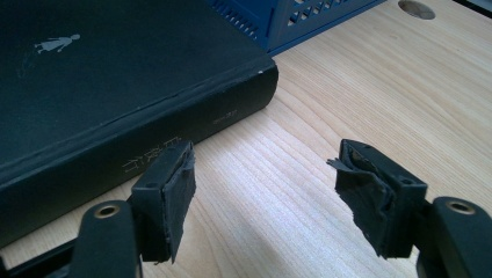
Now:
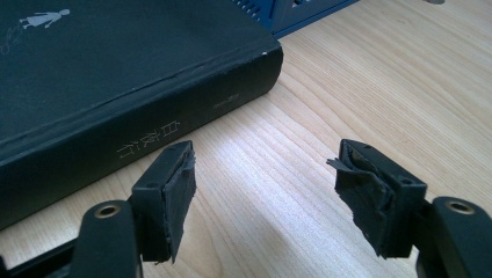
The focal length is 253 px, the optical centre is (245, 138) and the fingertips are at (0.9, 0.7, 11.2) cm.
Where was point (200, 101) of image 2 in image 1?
[200, 118]
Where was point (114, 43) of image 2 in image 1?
[120, 65]
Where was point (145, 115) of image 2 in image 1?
[149, 132]
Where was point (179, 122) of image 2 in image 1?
[180, 137]
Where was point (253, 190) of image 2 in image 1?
[251, 201]
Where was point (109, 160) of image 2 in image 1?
[115, 174]
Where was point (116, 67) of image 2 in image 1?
[122, 88]
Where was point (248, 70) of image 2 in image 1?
[245, 87]
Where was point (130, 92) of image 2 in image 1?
[136, 110]
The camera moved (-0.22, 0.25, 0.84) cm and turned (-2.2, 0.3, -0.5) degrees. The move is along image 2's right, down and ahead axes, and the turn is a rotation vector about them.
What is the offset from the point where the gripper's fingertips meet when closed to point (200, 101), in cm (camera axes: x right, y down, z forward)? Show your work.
Same point in image 1: (200, 118)
Lens distortion: small
With the camera's turn undone = (200, 118) rotated by (2.2, -0.3, 0.5) degrees = (199, 108)
Parallax in y = 108 - 101 = 7 px, too small to triangulate
Depth ≈ 13.5 cm
Right of the camera = (x - centre x) × depth / focal length = (200 - 245) × 13.5 / 253 = -2.4 cm
Down from the camera = (y - centre y) × depth / focal length = (101 - 138) × 13.5 / 253 = -2.0 cm
Offset = (right, down, depth) - fingertips = (-2.4, -2.0, 13.5) - (0.9, 0.7, 11.2) = (-3.3, -2.7, 2.3) cm
Between the fingers? no
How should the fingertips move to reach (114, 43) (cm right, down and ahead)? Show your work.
Same point in image 1: (120, 65)
Lens distortion: small
With the camera's turn undone = (120, 65) rotated by (2.2, -0.3, 0.5) degrees = (118, 53)
Parallax in y = 53 - 43 = 10 px
Pixels from centre = 53 - 138 = -85 px
Depth = (focal length × move down - pixels from centre × move ahead) / parallax = (253 × 0.25 - (-85) × 0.84) / 10 = (63.25 - (-71.4)) / 10 = 134.65 / 10 = 13.5 cm
Right of the camera = (x - centre x) × depth / focal length = (114 - 245) × 13.5 / 253 = -7.0 cm
Down from the camera = (y - centre y) × depth / focal length = (43 - 138) × 13.5 / 253 = -5.1 cm
Offset = (right, down, depth) - fingertips = (-7.0, -5.1, 13.5) - (0.9, 0.7, 11.2) = (-7.9, -5.8, 2.3) cm
Between the fingers? no
